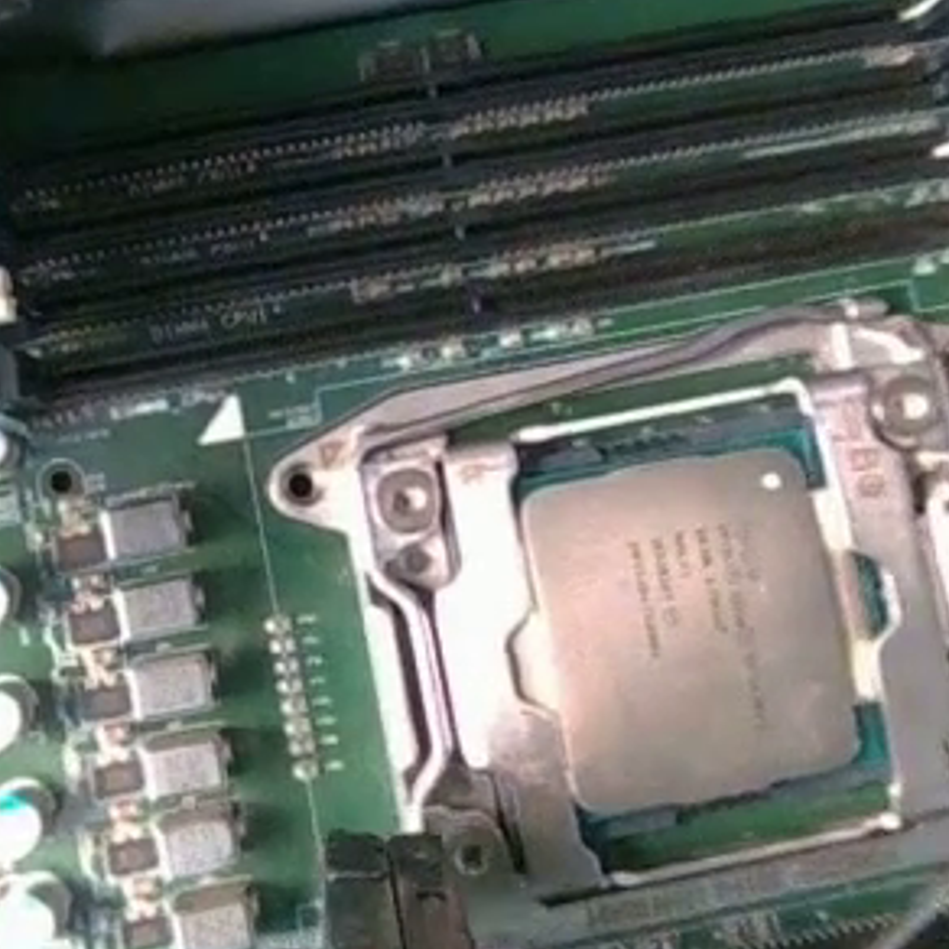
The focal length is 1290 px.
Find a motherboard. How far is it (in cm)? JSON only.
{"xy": [713, 446], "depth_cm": 17.2}
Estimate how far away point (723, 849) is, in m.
0.170
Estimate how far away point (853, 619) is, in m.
0.169
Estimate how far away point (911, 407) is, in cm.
17.3
